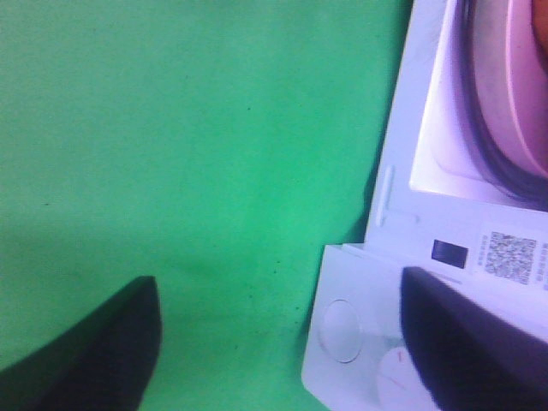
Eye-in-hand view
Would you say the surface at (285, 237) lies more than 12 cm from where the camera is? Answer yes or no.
yes
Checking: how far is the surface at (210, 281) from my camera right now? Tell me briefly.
Looking through the camera, the surface at (210, 281) is about 24.8 cm away.
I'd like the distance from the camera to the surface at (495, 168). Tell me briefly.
The distance between the lens and the surface at (495, 168) is 28.5 cm.
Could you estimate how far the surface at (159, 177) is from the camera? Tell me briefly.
From the viewpoint of this photo, the surface at (159, 177) is 22.8 cm away.
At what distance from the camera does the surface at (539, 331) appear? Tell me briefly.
The distance from the camera to the surface at (539, 331) is 16.2 cm.
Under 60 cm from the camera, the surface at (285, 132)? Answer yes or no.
yes
